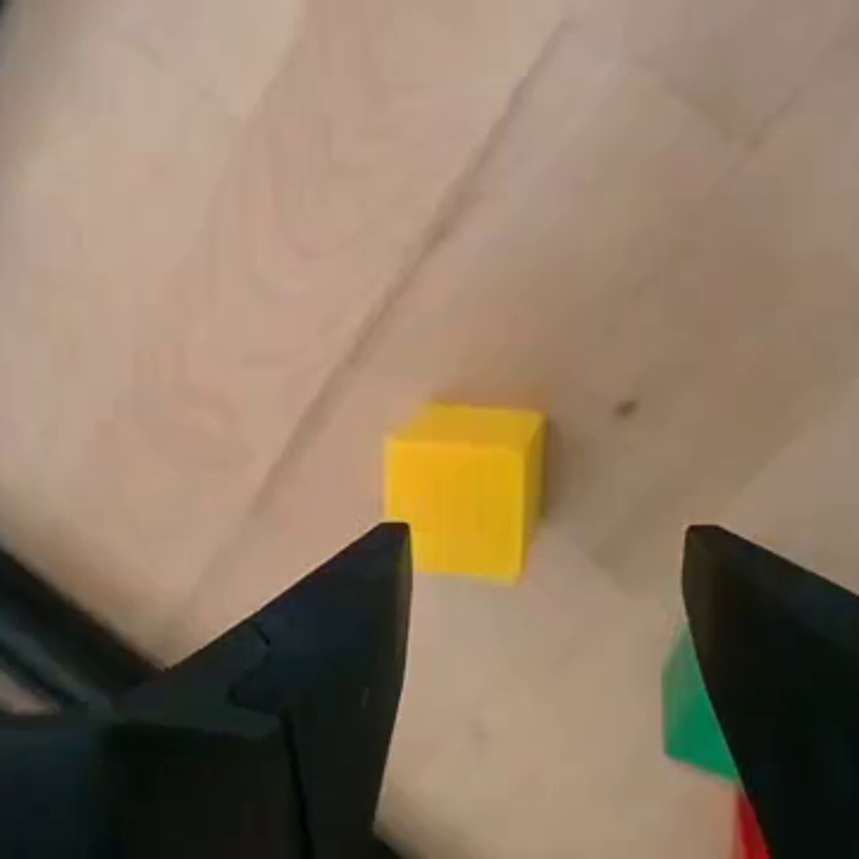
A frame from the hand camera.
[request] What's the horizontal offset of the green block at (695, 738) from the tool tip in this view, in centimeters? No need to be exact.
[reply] 4cm right
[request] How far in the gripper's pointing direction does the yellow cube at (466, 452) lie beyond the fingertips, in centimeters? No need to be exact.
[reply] approx. 4cm
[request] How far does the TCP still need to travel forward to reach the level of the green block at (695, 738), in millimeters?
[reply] approx. 33mm
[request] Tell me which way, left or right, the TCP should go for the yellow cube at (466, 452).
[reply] left
